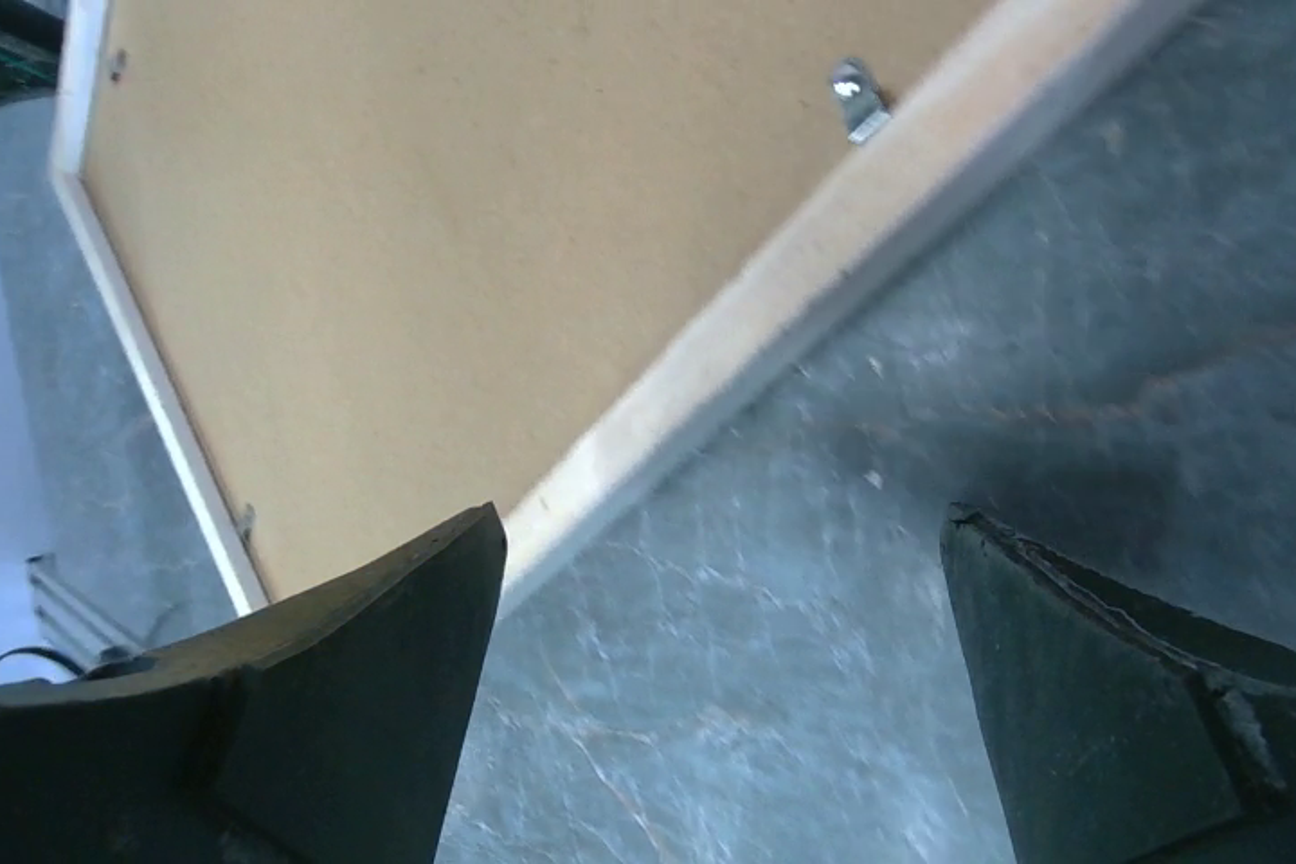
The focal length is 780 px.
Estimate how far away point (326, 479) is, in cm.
29.9
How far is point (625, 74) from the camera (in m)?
0.18
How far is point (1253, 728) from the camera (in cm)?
6.2
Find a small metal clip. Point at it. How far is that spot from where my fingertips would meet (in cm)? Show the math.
Where the fingertips would meet: pixel (720, 522), depth ≈ 15.0 cm
Small metal clip: pixel (852, 81), depth ≈ 14.9 cm
Forward = object depth - fingertip depth = 14.9 - 15.0 = -0.1 cm
Right of the fingertips ≈ 2.5 cm
Down from the fingertips ≈ -8.5 cm
Straight-line distance = sqrt(forward^2 + right^2 + down^2) = sqrt((-0.1)^2 + 2.5^2 + (-8.5)^2) = 8.9 cm
